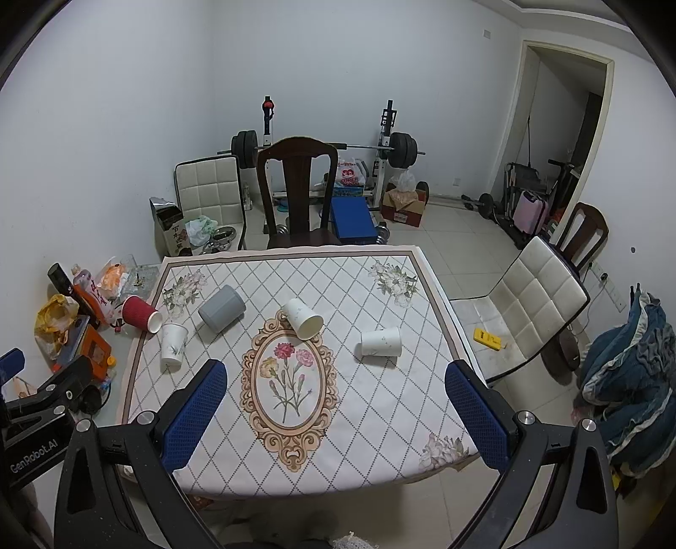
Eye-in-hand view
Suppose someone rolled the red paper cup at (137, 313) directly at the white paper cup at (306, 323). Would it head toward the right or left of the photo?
right

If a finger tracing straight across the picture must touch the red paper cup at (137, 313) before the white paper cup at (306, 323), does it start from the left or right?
left

